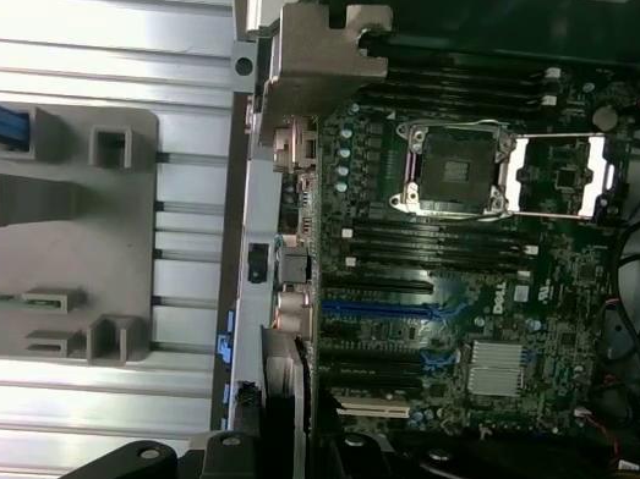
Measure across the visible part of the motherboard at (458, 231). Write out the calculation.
True size ≈ 30.3 cm
Opposite edges: (439, 430), (476, 58)
Size in pixels = √((476 - 439)² + (430 - 58)²) = 374 px
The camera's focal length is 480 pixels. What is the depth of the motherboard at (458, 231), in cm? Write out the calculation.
Depth = focal length · true size / size in pixels = 480 · 30.3 / 374 = 38.9 cm
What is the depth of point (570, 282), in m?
0.40
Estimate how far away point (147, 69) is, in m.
0.39
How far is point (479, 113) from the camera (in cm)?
37.5
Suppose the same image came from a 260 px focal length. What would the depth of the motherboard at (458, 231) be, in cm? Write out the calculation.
Depth = focal length · true size / size in pixels = 260 · 30.3 / 374 = 21.1 cm
